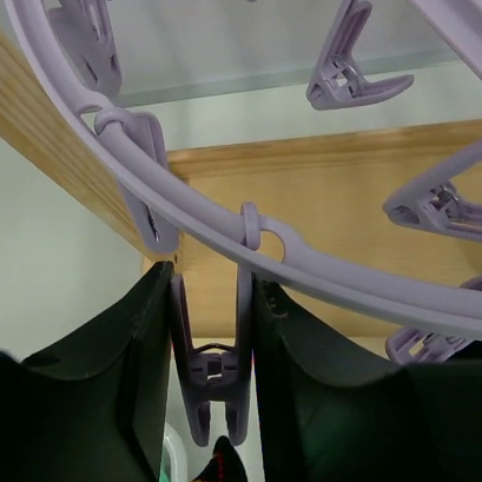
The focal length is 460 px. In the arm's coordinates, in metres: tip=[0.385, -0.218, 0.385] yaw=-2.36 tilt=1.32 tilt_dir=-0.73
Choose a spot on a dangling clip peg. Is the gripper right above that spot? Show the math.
Dangling clip peg: pixel (212, 368)
Where the gripper would land: (209, 274)
Gap right in the image ≈ 0.002 m
Gap up in the image ≈ -0.029 m
Image right, in the arm's axes = (cos(yaw), sin(yaw)) = (cos(-2.36), sin(-2.36)) = (-0.710, -0.704)
Image up, in the arm's axes = (-sin(yaw), cos(yaw)) = (0.704, -0.710)
Move = gap right × image right + gap up × image up = 0.002 × (-0.710, -0.704) + (-0.029) × (0.704, -0.710) = (-0.022, 0.019) m
Target = tip + move = (0.385, -0.218) + (-0.022, 0.019) = (0.363, -0.199) m
Length of the move = √((-0.022)² + 0.019²) = 0.029 m
Lined up (within 0.02 m)? 0.029 ≥ 0.02, so no
